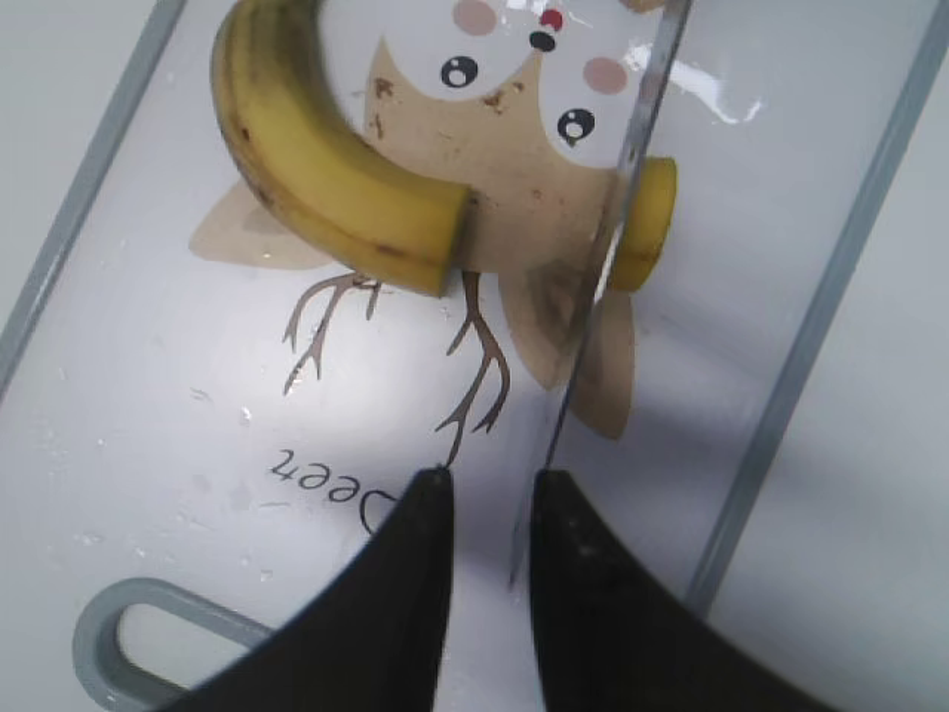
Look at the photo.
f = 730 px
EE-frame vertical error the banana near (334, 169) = up by 1.8 inches
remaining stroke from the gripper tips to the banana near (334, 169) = 3.6 inches
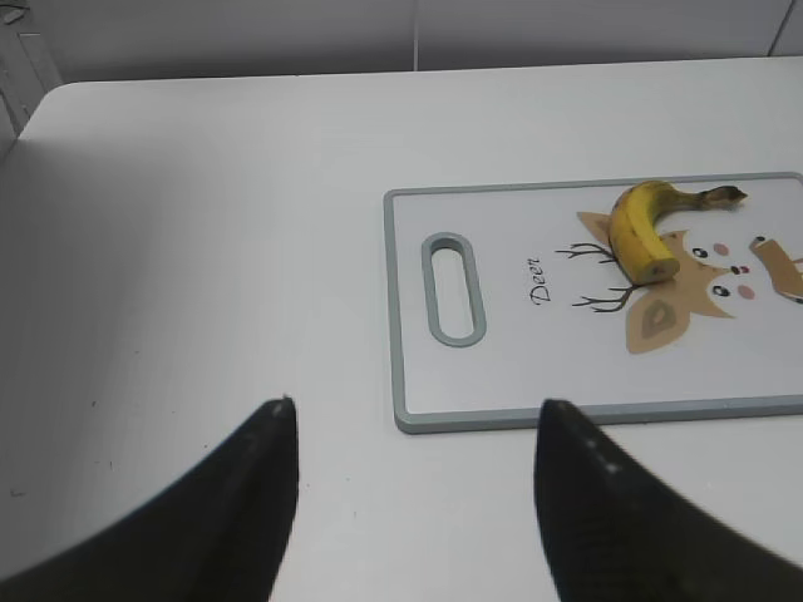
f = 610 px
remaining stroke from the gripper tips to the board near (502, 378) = 10.1 inches
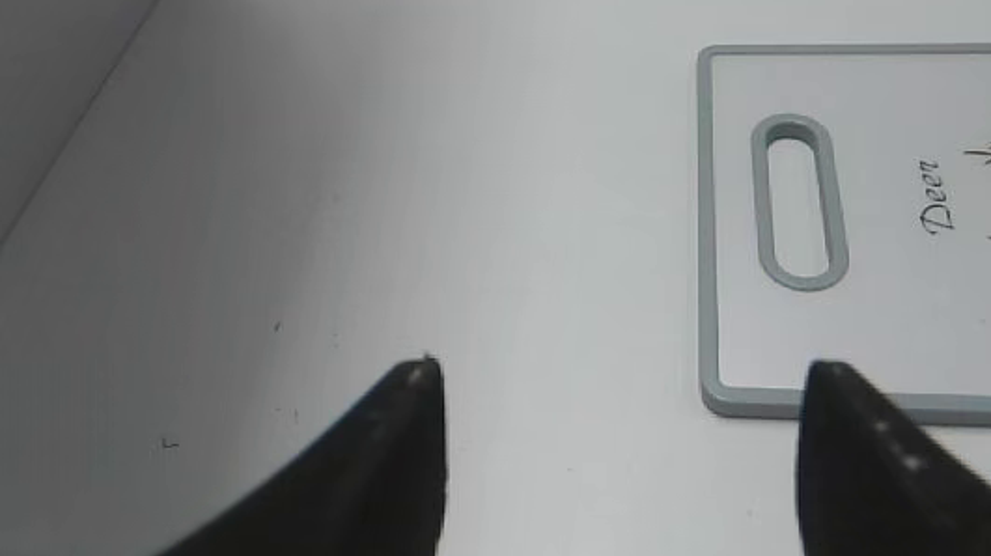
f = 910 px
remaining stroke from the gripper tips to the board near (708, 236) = 11.9 inches
